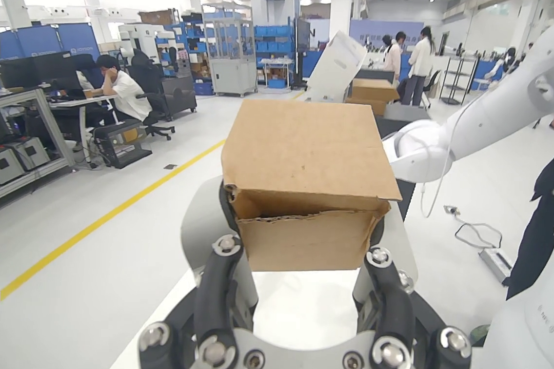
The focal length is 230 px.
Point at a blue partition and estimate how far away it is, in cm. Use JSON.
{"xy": [73, 38], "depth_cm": 415.4}
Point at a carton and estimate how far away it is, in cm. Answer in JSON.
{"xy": [306, 159], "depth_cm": 10.7}
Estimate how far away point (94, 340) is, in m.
1.075
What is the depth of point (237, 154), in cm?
10.9
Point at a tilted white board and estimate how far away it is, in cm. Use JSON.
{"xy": [341, 61], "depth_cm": 115.8}
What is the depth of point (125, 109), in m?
2.739
